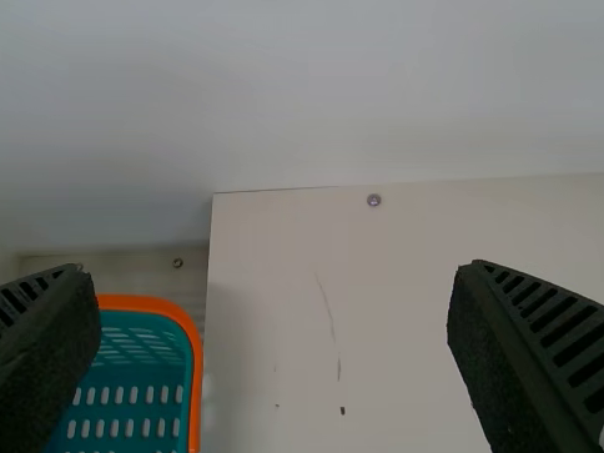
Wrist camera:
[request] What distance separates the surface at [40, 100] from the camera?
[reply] 16.2 inches
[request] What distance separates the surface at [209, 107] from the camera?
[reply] 16.6 inches
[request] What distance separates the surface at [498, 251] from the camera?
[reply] 18.9 inches
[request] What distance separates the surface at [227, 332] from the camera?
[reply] 18.5 inches
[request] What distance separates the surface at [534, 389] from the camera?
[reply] 3.0 inches
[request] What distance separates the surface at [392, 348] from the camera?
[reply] 17.7 inches
